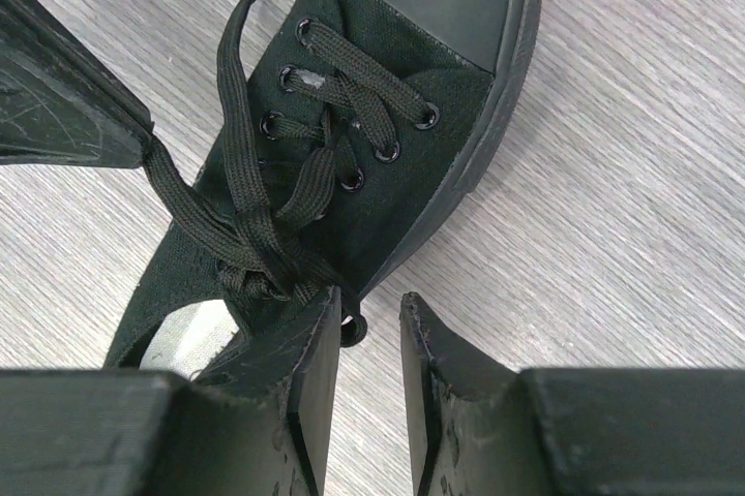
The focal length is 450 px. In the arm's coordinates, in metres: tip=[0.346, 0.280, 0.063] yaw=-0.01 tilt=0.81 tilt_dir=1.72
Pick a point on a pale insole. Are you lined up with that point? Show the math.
Pale insole: pixel (200, 331)
Where the gripper would land, going straight down: (377, 290)
Offset right in the picture: about -0.063 m
Offset up in the picture: about -0.015 m
Picture right, in the arm's axes = (cos(yaw), sin(yaw)) = (cos(-0.01), sin(-0.01)) = (1.000, -0.010)
Picture up, in the arm's axes = (-sin(yaw), cos(yaw)) = (0.010, 1.000)
Move = offset right * picture right + offset up * picture up = -0.063 * (1.000, -0.010) + (-0.015) * (0.010, 1.000) = (-0.063, -0.014) m
Goal = tip + move = (0.346, 0.280) + (-0.063, -0.014) = (0.283, 0.266) m
Distance to move = sqrt((-0.063)^2 + (-0.014)^2) = 0.065 m
Lined up (within 0.02 m)? 0.065 >= 0.02, so no
